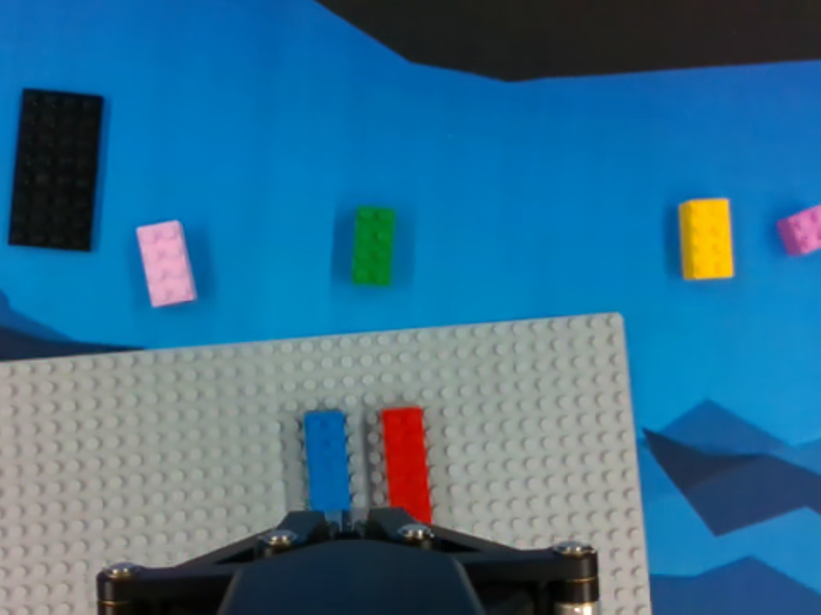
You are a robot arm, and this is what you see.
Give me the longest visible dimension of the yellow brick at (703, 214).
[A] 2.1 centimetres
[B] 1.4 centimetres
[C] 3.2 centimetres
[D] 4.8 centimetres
C
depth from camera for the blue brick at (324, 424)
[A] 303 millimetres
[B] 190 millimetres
A
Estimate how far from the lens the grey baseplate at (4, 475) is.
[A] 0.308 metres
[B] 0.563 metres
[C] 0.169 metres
A
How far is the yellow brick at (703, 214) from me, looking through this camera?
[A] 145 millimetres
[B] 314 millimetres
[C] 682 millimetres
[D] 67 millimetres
B
